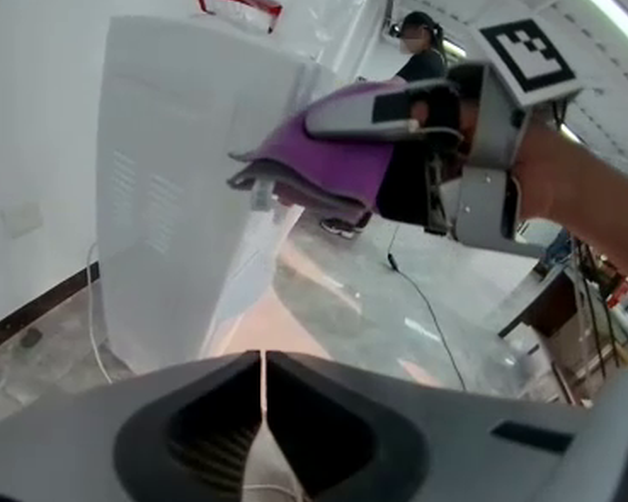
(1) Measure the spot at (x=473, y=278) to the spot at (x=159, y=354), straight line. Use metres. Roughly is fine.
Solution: Around 2.9 m.
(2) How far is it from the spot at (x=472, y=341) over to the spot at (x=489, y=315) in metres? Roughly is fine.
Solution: Around 0.6 m.
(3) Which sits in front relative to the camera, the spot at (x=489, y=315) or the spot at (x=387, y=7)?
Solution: The spot at (x=489, y=315).
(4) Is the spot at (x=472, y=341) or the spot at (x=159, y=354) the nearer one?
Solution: The spot at (x=159, y=354).
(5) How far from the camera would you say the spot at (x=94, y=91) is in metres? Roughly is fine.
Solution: Around 0.4 m.
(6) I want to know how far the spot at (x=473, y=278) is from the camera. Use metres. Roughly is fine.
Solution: Around 2.6 m.
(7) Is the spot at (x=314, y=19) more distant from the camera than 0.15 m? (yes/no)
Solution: Yes.
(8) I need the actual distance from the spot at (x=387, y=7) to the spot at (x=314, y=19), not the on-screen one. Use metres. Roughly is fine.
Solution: Around 4.7 m.
